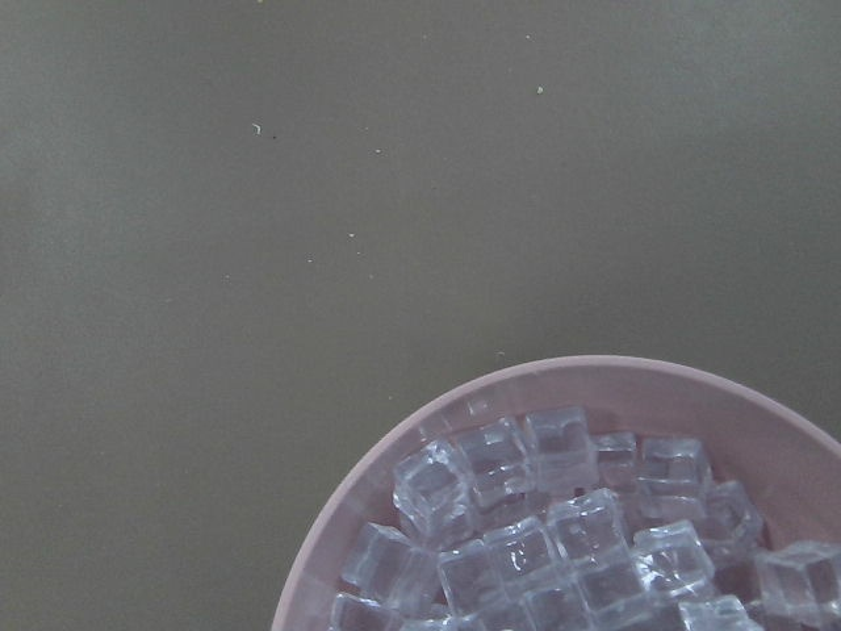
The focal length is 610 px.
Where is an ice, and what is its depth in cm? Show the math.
Position in the image: (392, 572)
Opposite edges: (352, 550), (438, 590)
Size in the image = √((438 - 352)² + (590 - 550)²) = 95 px
Real size ≈ 3.4 cm
Depth = focal length × real size / size in the image = 610 × 3.4 / 95 = 21.8 cm
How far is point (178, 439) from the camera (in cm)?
29.3
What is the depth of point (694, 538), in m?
0.200
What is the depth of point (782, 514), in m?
0.203
